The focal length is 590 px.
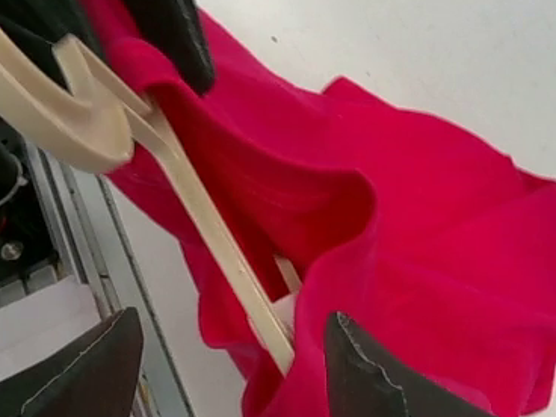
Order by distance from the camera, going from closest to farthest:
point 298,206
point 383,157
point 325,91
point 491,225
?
point 298,206, point 491,225, point 383,157, point 325,91

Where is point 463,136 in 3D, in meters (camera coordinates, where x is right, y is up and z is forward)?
(0.146, 0.056, 0.478)

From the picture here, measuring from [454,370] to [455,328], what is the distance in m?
0.027

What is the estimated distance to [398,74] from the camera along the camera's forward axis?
1.868 ft

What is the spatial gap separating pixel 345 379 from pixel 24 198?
1.637 feet

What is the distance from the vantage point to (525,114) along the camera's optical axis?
52.8 cm

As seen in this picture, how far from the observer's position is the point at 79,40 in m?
0.188

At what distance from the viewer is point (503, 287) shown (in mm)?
405

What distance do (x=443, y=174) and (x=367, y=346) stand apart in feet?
1.228

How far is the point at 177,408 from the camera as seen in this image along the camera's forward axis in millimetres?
433

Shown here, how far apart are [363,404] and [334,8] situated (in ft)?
1.923

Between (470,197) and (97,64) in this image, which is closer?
(97,64)

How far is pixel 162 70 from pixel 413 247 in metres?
0.278

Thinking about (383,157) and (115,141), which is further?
(383,157)

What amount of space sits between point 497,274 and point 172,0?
0.299m

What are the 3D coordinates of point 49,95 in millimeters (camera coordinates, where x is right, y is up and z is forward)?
(-47, 23, 123)

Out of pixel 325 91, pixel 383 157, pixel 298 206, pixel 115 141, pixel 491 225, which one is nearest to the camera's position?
pixel 115 141

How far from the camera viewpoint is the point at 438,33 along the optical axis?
58.9cm

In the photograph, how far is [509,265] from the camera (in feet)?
1.359

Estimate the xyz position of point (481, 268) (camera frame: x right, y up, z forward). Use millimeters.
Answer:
(141, -42, 413)

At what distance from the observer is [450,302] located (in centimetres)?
38.4

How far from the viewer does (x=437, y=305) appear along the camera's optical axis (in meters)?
0.383

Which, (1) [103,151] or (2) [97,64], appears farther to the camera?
(2) [97,64]
